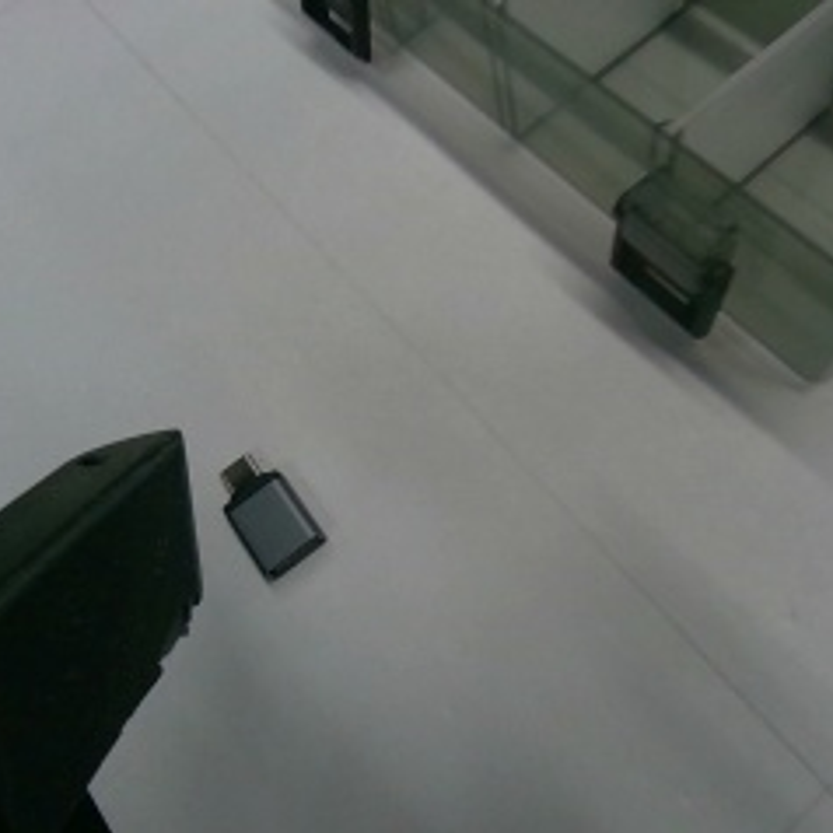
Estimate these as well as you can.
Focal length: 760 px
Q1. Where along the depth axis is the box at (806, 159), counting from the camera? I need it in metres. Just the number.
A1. 0.180

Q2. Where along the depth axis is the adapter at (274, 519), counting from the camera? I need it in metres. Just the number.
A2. 0.159

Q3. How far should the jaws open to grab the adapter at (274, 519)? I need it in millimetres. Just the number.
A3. 15

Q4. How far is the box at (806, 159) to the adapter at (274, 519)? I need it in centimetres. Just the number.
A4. 14.7

